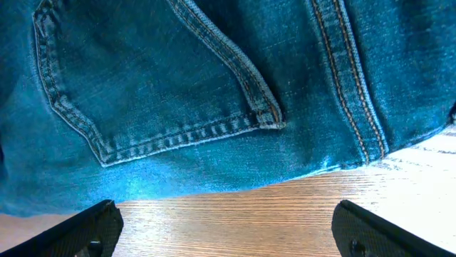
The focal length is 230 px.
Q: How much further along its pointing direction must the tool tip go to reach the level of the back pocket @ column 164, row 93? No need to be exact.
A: Around 8 cm.
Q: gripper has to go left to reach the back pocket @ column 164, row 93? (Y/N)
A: Y.
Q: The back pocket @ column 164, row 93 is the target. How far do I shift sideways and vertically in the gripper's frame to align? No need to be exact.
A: 4 cm to the left, 3 cm up.
